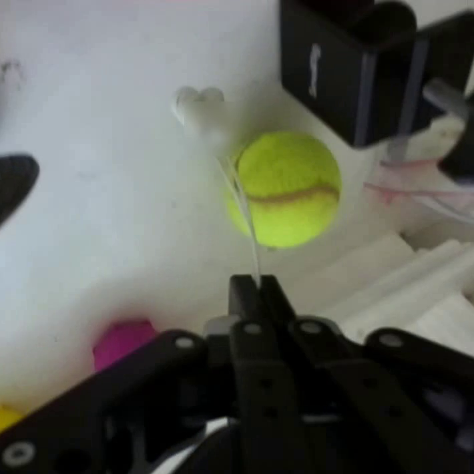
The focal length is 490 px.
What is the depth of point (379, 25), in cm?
21.8
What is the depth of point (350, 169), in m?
0.345
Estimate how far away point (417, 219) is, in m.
0.431
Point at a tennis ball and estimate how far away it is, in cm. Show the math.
Pixel: (286, 165)
Endpoints: (275, 132), (309, 240)
Apparent span = sqrt((309 - 275)**2 + (240 - 132)**2) = 113 px
True span ~ 6.4 cm
Distance = focal length * true span / apparent span = 490 * 6.4 / 113 = 27.8 cm
